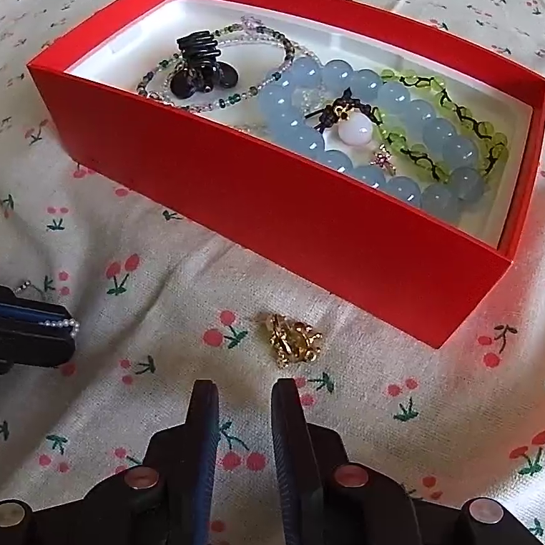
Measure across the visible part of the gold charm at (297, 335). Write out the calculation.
Real span ~ 1.6 cm
Edge pixels: (270, 341), (319, 332)
Span in pixels = sqrt((319 - 270)**2 + (341 - 332)**2) = 50 px
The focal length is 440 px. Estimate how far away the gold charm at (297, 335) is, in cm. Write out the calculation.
Distance from the camera = focal length * real span / span in pixels = 440 * 1.6 / 50 = 14.1 cm
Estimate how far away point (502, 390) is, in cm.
12.2
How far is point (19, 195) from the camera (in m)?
0.177
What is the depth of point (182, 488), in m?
0.076
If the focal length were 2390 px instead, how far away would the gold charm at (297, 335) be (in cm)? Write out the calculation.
Distance from the camera = focal length * real span / span in pixels = 2390 * 1.6 / 50 = 76.5 cm
